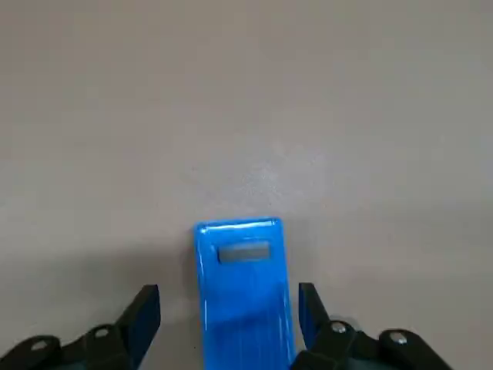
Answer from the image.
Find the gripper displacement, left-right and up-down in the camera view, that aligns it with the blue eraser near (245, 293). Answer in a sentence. The gripper is lined up with the blue eraser near (245, 293) once it moves 0.7 cm right and 0.4 cm down.
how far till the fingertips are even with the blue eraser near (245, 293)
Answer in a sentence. Counting only the direction the gripper points, the blue eraser near (245, 293) is ahead of the jaw tips by 0.6 cm.
